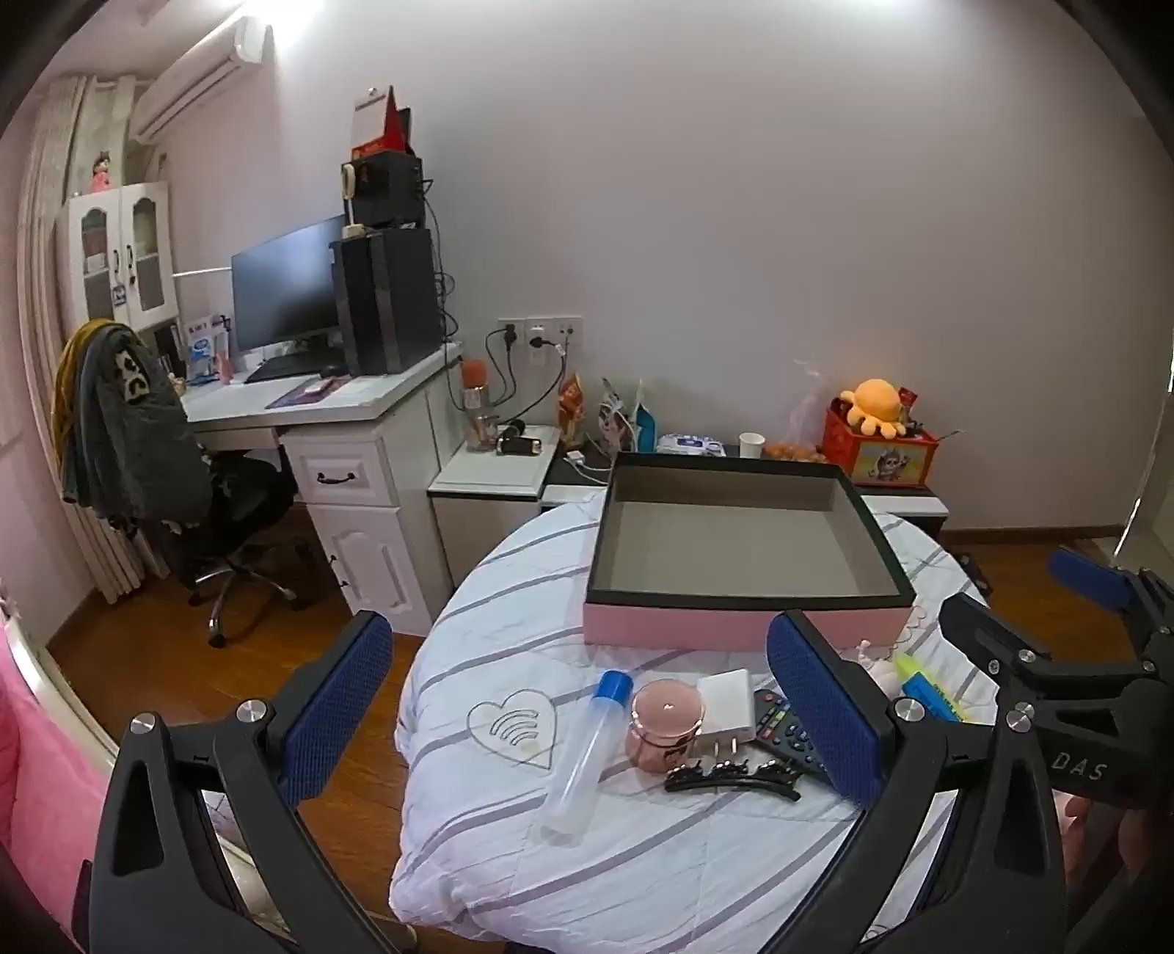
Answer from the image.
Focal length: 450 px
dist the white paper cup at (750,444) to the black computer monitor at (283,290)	150.3 centimeters
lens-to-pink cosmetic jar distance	24.1 centimeters
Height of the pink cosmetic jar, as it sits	4.8 centimeters
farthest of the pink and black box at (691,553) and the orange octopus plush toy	the orange octopus plush toy
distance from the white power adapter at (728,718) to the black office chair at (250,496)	143.4 centimeters
